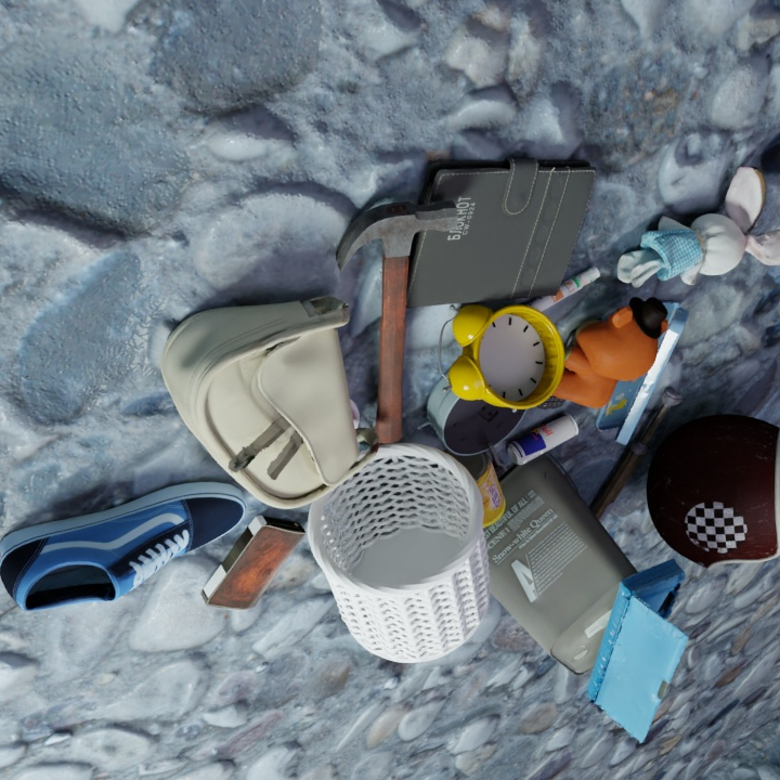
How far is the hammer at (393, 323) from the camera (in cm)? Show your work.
Edges: (440, 202), (380, 444)
Real span across the view ~ 25.5 cm
Span in the image = sqrt((440 - 380)**2 + (444 - 202)**2) = 249 px
Focal length ~ 990 px
Depth = focal length * real span / span in the image = 990 * 25.5 / 249 = 101.4 cm
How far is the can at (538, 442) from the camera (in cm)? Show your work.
Edges: (509, 456), (576, 420)
Real span across the view ~ 9.9 cm
Span in the image = sqrt((576 - 509)**2 + (456 - 420)**2) = 76 px
Depth = focal length * real span / span in the image = 990 * 9.9 / 76 = 129.0 cm
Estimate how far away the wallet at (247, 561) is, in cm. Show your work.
Edges: (283, 519), (220, 607)
Real span across the view ~ 12.4 cm
Span in the image = sqrt((283 - 220)**2 + (607 - 519)**2) = 108 px
Depth = focal length * real span / span in the image = 990 * 12.4 / 108 = 113.7 cm
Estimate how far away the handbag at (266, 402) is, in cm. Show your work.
Edges: (266, 303), (267, 506)
Real span across the view ~ 19.4 cm
Span in the image = sqrt((267 - 266)**2 + (506 - 303)**2) = 203 px
Depth = focal length * real span / span in the image = 990 * 19.4 / 203 = 94.6 cm
